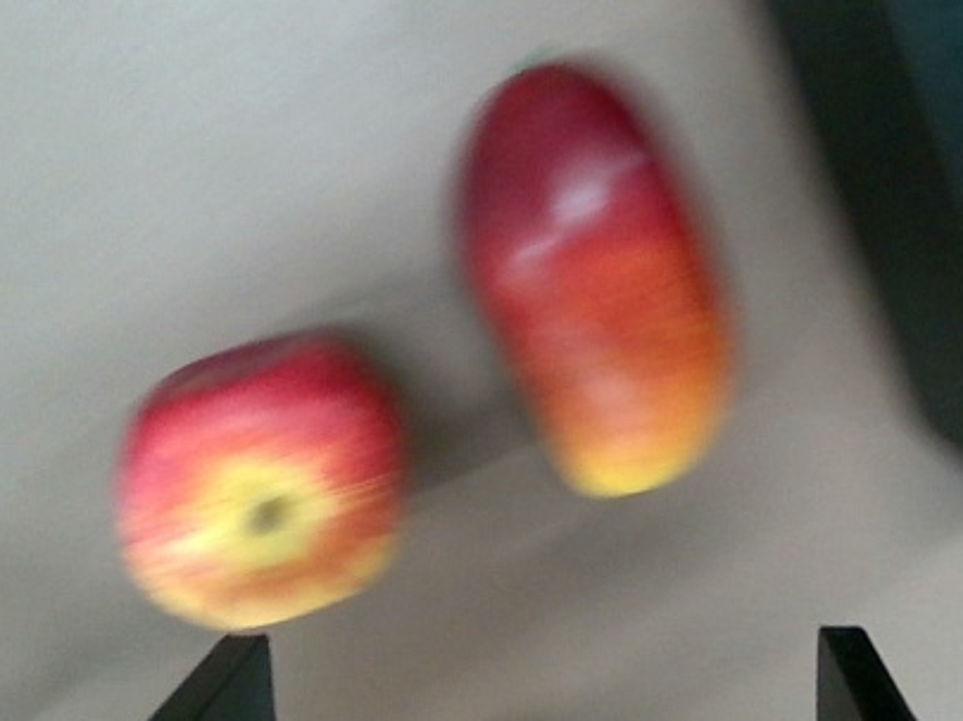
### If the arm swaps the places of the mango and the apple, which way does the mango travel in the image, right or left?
left

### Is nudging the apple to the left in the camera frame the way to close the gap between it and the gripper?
no

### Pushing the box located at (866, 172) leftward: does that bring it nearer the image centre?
yes

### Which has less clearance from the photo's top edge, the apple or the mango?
the mango

